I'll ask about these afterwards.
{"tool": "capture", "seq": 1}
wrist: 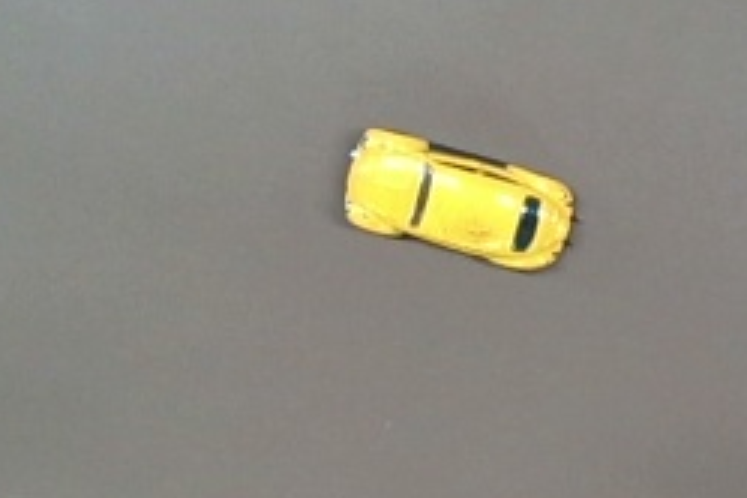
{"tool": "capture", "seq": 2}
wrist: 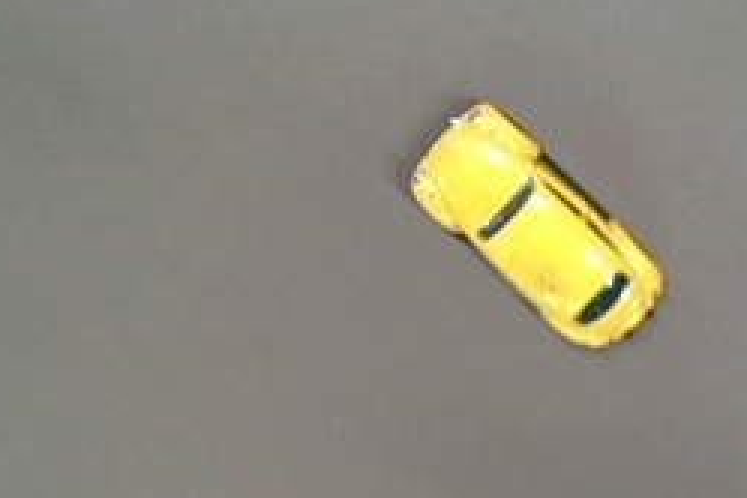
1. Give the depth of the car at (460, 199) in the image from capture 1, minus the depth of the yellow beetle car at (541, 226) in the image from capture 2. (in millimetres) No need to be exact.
96
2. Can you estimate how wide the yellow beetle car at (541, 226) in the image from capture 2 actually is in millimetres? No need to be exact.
44
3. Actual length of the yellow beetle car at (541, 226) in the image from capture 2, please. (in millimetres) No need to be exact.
107
